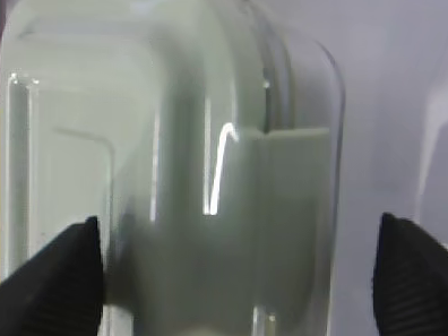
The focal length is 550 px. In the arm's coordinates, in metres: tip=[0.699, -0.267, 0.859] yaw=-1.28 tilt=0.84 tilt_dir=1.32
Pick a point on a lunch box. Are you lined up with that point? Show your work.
Lunch box: pixel (171, 171)
Spot straight below the gripper: (236, 254)
Gap right in the picture ≈ 0.004 m
Gap up in the picture ≈ 0.020 m
Picture right, in the arm's axes = (cos(yaw), sin(yaw)) = (cos(-1.28), sin(-1.28)) = (0.287, -0.958)
Picture up, in the arm's axes = (-sin(yaw), cos(yaw)) = (0.958, 0.287)
Move = gap right * picture right + gap up * picture up = 0.004 * (0.287, -0.958) + 0.020 * (0.958, 0.287) = (0.020, 0.002) m
Goal = tip + move = (0.699, -0.267) + (0.020, 0.002) = (0.719, -0.265) m
Distance to move = sqrt(0.020^2 + 0.002^2) = 0.02010 m
Lined up (within 0.02 m)? 0.02010 >= 0.02, so no
